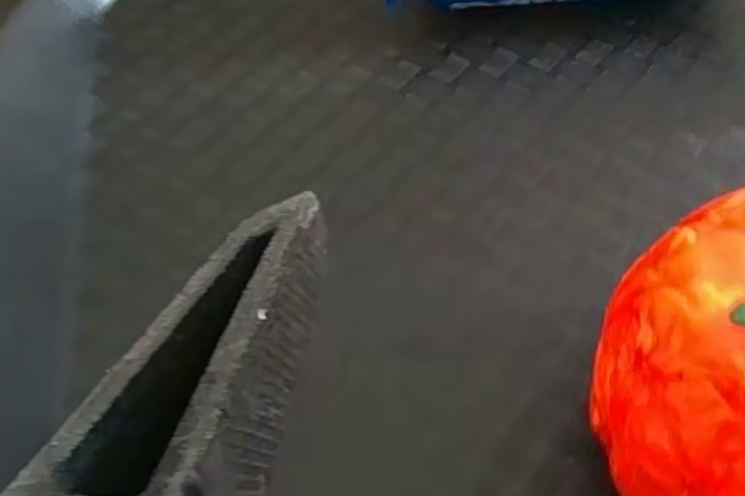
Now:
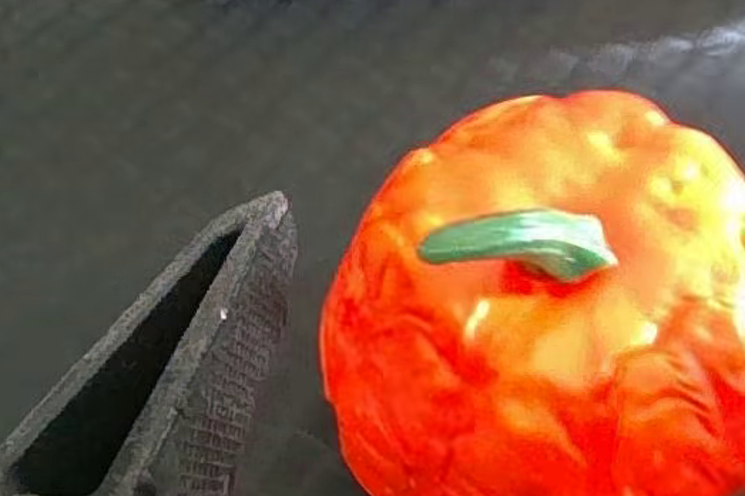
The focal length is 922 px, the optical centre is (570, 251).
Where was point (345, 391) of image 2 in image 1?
[635, 421]
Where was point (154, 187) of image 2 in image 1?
[411, 242]
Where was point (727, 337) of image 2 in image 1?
out of view
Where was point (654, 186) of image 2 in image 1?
out of view
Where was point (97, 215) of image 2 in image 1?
[368, 265]
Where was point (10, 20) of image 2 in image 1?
[276, 95]
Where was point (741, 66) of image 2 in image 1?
out of view
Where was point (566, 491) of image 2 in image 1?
out of view
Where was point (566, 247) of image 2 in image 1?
out of view
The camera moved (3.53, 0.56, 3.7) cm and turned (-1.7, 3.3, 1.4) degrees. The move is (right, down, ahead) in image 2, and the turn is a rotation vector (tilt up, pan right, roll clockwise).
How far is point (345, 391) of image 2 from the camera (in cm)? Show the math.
In image 1: (635, 421)
Lens distortion: small
With the camera's turn undone = (635, 421) rotated by (1.7, -3.3, -1.4) degrees = (585, 391)
Parallax in x = 585 - 345 = 240 px
Pixels from centre = 585 - 570 = 15 px
Depth = (focal length * move right - pixels from centre * move ahead) / parallax = (922 * 3.53 - 15 * 3.7) / 240 = (3254.66 - 55.5) / 240 = 3199.16 / 240 = 13.3 cm
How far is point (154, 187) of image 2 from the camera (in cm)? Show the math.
In image 1: (411, 242)
Lens distortion: small
With the camera's turn undone = (411, 242) rotated by (1.7, -3.3, -1.4) degrees = (355, 219)
Parallax in x = 355 - 154 = 201 px
Pixels from centre = 355 - 570 = -215 px
Depth = (focal length * move right - pixels from centre * move ahead) / parallax = (922 * 3.53 - (-215) * 3.7) / 201 = (3254.66 - (-795.5)) / 201 = 4050.16 / 201 = 20.2 cm
